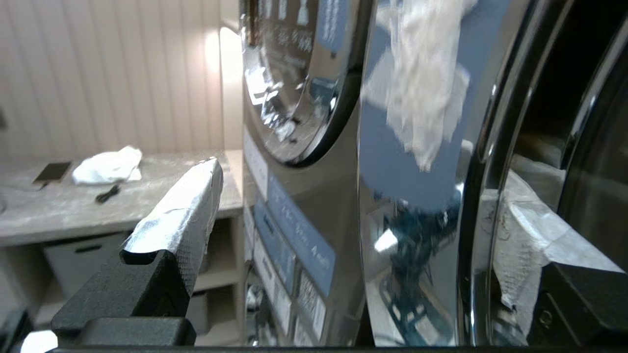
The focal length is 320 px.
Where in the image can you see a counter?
(58, 215)

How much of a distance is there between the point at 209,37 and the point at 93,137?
2.049 ft

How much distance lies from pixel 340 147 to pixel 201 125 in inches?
48.09

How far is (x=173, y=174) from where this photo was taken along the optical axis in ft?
4.231

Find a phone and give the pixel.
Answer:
(51, 171)

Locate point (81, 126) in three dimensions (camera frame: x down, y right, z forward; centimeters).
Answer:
(-20.3, -93.3, 127.3)

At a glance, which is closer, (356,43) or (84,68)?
(356,43)

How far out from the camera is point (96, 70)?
122.8 cm

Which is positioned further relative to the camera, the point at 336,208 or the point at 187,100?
the point at 187,100

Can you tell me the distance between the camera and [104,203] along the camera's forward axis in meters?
1.033

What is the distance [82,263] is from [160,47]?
0.850 meters

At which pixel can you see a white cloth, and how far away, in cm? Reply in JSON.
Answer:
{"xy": [107, 165], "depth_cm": 122.1}

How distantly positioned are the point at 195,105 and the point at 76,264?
0.788m

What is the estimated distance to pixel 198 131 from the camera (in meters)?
1.485

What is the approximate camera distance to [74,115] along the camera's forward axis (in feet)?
4.087

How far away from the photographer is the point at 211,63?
53.82 inches

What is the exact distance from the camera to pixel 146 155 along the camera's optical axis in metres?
1.431

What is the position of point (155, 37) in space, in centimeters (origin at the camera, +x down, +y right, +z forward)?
(-55.0, -62.6, 125.6)

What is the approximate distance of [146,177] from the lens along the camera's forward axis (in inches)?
50.02

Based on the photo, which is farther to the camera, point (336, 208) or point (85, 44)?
point (85, 44)
